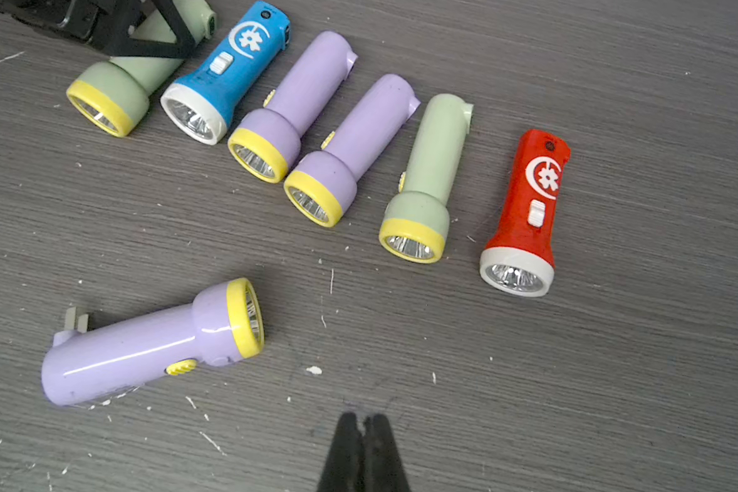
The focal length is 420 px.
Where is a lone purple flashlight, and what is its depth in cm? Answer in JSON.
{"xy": [148, 341], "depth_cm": 24.5}
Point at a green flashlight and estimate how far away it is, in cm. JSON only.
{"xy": [109, 97], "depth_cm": 28.9}
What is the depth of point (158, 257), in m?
0.298
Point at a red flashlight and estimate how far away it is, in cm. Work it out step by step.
Pixel: (525, 211)
Edge pixels: (508, 293), (560, 138)
Size in the image = √((560 - 508)² + (293 - 138)²) = 163 px
True size ≈ 11.6 cm
Depth = focal length × true size / size in the image = 420 × 11.6 / 163 = 29.9 cm
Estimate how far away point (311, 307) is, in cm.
29.3
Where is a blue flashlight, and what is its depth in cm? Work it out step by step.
Pixel: (227, 72)
Edge pixels: (179, 127), (288, 19)
Size in the image = √((288 - 179)² + (127 - 19)²) = 153 px
True size ≈ 11.6 cm
Depth = focal length × true size / size in the image = 420 × 11.6 / 153 = 31.8 cm
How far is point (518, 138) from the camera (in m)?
0.349
